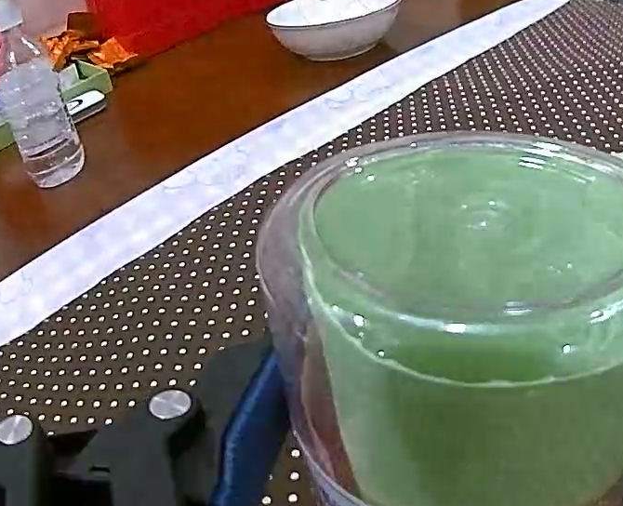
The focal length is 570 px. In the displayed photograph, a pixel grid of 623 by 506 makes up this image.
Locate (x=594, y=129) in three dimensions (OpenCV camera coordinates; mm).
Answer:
(210, -90, 385)

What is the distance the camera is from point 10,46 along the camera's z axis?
47.7 centimetres

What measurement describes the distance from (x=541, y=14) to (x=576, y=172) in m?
0.640

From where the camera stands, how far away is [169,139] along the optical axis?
0.547m

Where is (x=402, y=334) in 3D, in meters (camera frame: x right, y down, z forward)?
(0.011, 0.010, 0.070)

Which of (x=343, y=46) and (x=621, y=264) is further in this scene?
(x=343, y=46)

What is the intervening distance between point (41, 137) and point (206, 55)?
1.074 feet

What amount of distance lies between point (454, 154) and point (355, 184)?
2.0cm

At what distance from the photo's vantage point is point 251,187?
430 millimetres

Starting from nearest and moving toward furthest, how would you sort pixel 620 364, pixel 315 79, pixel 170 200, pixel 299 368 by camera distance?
pixel 620 364 → pixel 299 368 → pixel 170 200 → pixel 315 79

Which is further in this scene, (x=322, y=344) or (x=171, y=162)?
(x=171, y=162)

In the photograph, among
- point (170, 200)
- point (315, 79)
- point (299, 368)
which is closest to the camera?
point (299, 368)

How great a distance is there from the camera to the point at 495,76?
49.9 centimetres

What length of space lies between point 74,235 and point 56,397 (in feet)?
0.558

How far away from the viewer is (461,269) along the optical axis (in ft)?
0.259

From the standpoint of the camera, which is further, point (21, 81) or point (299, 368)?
point (21, 81)

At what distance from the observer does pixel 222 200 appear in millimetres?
425

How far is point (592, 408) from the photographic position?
0.216 feet

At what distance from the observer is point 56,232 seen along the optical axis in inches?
17.75

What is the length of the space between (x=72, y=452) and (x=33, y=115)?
501 millimetres

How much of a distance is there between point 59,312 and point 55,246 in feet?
0.288

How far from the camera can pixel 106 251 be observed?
40.8cm

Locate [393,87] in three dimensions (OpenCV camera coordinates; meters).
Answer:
(0.075, -0.155, 0.521)
